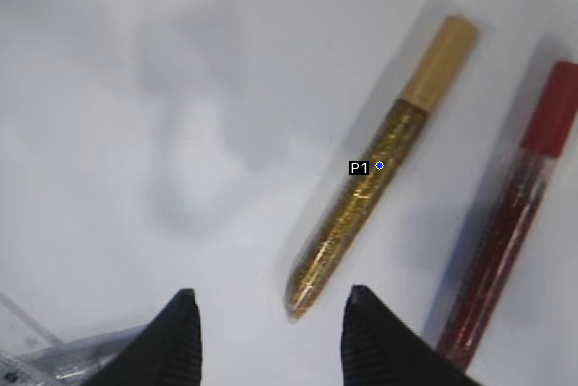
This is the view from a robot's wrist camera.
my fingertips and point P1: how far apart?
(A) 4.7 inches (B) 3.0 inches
(B) 3.0 inches
